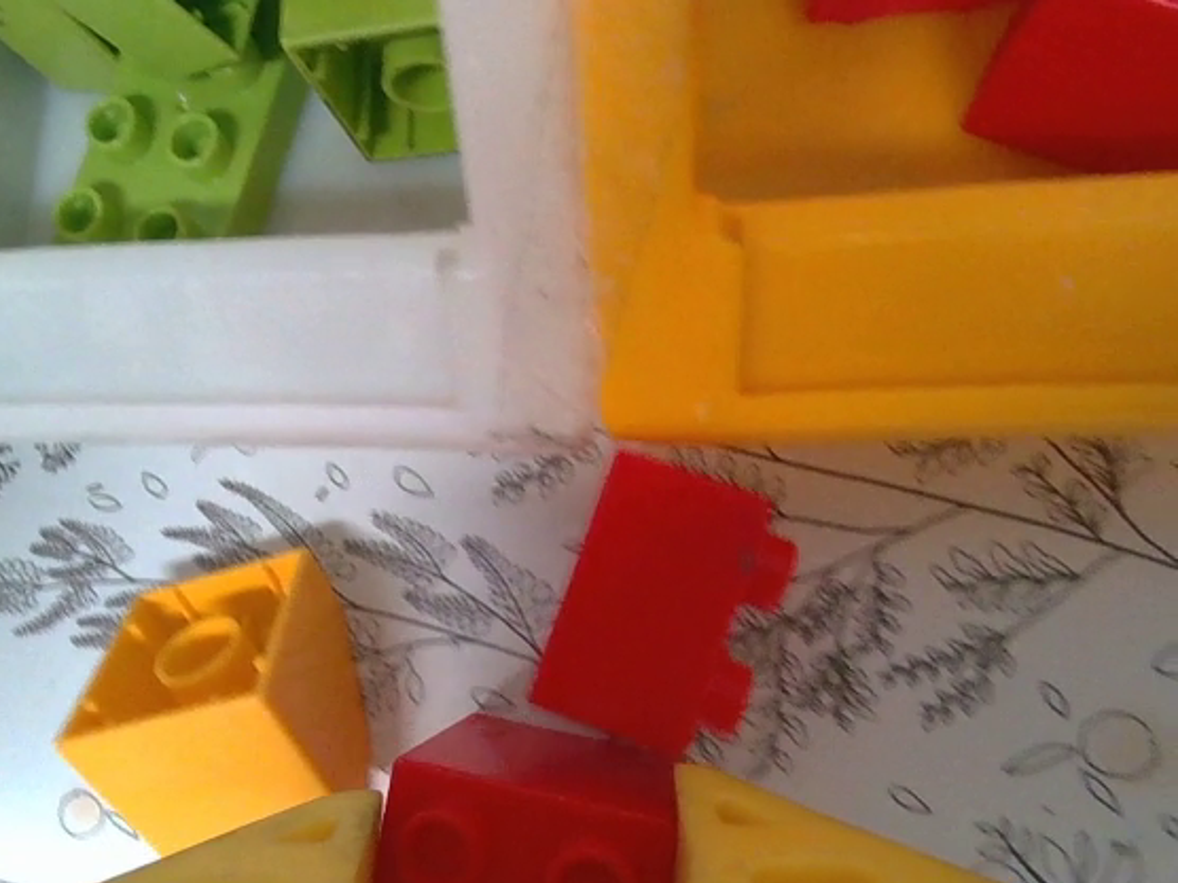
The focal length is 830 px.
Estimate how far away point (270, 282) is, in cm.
9.2
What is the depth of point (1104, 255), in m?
0.072
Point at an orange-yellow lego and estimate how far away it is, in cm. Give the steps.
Location: (215, 721)
Edge pixels: (63, 755), (350, 657)
Size in the image = sqrt((350 - 63)^2 + (755 - 657)^2) = 303 px
Physical size ≈ 4.1 cm
Distance = focal length * physical size / size in the image = 830 * 4.1 / 303 = 11.2 cm
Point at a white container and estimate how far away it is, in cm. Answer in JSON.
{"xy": [407, 308], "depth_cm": 8.9}
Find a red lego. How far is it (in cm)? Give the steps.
Location: (681, 549)
Edge pixels: (623, 737), (716, 481)
Size in the image = sqrt((716 - 623)^2 + (737 - 481)^2) = 272 px
Physical size ≈ 3.1 cm
Distance = focal length * physical size / size in the image = 830 * 3.1 / 272 = 9.5 cm
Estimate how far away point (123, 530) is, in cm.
14.6
